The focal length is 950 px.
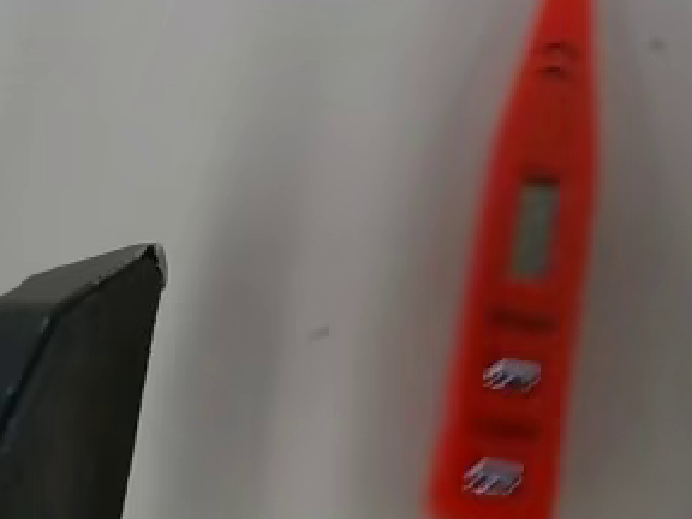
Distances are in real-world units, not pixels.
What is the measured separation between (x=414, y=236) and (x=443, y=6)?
0.044m

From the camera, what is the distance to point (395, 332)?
14.8 cm

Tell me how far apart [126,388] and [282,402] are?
5.6 centimetres

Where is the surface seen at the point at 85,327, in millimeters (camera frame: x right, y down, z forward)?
(-22, 6, 80)

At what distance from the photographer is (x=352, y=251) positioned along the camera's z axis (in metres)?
0.153

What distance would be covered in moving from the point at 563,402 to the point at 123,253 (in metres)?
0.068

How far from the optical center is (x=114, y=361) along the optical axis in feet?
0.291

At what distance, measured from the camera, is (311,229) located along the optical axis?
0.509 feet

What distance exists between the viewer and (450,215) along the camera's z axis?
154 millimetres

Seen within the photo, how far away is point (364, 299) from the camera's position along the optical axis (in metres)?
0.151

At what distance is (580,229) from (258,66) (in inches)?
2.47

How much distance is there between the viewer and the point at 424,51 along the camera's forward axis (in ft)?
0.537

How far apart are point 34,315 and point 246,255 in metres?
0.079

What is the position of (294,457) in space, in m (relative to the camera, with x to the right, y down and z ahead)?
(-0.008, 0.030, 0.144)

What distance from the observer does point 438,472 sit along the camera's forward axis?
0.450 ft

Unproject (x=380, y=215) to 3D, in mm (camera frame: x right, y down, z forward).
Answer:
(6, -7, 155)

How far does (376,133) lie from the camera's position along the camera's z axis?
15.9 cm

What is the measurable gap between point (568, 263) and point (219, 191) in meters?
0.058
